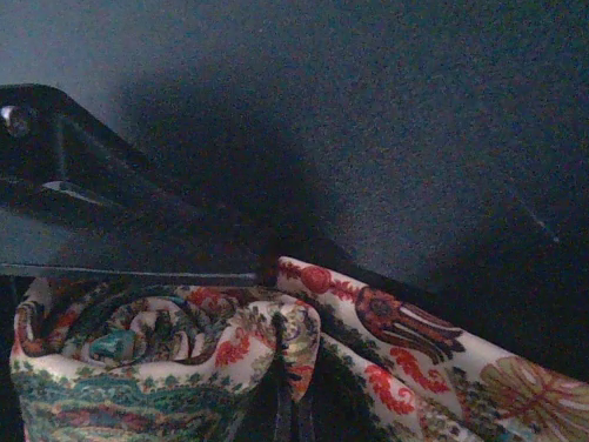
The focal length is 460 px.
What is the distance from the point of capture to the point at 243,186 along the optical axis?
0.315ft

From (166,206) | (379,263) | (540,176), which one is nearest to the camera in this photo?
(540,176)

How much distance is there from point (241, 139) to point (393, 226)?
0.036 metres

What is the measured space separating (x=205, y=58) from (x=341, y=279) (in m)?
0.052

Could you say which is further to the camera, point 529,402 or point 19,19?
point 19,19

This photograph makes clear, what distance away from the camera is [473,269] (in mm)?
68

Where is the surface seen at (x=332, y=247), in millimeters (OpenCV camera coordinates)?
(7, 5, 85)

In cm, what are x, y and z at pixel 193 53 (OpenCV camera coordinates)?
(-2.1, -3.4, 9.5)

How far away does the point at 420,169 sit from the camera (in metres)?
0.069

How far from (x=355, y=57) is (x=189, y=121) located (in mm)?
45

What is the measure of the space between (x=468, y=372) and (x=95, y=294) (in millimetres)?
72

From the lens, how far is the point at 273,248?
0.092m

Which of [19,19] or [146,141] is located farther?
[19,19]

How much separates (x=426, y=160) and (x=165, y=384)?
5.6cm

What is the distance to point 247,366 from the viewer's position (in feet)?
0.271

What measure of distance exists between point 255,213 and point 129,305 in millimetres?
33

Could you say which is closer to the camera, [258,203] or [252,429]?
[252,429]

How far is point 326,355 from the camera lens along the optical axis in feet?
0.272

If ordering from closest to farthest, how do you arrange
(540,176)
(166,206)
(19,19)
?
1. (540,176)
2. (166,206)
3. (19,19)

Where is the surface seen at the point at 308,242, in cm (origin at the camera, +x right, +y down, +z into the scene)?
(0.3, 0.4, 8.8)

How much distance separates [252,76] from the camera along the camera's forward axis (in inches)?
3.40

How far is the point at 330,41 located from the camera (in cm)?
7.4

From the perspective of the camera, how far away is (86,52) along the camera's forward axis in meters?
0.123
